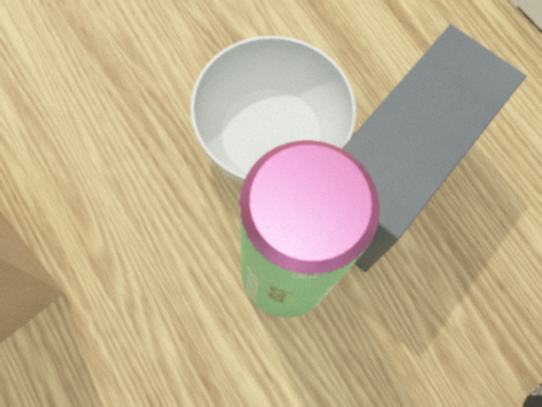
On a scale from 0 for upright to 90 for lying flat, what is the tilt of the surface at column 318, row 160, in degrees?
90°
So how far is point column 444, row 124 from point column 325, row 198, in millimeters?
107 millimeters
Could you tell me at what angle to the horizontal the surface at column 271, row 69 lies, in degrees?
58°
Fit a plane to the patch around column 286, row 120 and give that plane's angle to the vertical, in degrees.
90°
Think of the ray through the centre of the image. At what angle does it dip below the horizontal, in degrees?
71°
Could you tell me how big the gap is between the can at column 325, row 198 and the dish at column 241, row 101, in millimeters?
16 millimeters
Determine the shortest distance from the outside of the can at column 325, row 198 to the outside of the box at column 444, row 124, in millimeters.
4 millimeters
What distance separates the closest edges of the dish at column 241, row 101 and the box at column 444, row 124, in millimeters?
4 millimeters
